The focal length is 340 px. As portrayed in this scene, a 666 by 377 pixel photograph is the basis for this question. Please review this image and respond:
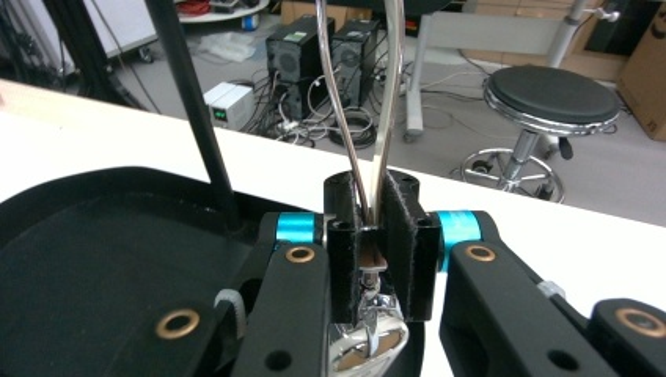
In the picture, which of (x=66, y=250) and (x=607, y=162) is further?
(x=607, y=162)

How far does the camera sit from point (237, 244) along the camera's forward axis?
0.804 feet

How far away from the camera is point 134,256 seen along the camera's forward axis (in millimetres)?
237

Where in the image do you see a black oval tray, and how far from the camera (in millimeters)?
[77,192], 262 millimeters

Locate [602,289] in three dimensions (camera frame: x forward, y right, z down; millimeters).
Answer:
(241, 192, 72)

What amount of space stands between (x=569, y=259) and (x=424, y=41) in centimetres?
146.3

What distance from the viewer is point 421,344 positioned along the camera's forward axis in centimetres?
17.2

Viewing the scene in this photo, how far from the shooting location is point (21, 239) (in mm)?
242

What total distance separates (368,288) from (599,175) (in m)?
1.639

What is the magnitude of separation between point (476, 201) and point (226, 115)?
127.2cm

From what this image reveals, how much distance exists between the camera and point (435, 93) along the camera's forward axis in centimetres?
183.5

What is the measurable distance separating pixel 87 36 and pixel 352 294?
4.236 feet

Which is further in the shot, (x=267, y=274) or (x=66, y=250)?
(x=66, y=250)

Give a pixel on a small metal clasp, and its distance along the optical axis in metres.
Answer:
[369, 333], 0.100 metres

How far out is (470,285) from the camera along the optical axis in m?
0.060

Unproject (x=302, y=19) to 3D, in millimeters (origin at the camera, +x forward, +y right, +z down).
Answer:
(1565, -138, -775)

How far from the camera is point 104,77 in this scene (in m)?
1.095

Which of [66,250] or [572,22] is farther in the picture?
[572,22]

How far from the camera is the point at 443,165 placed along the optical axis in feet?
4.498

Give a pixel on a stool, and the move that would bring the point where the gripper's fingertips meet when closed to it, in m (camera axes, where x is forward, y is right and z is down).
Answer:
[550, 98], offset (0.738, 0.538, -0.232)

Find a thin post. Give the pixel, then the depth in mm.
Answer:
(192, 110), 176 mm
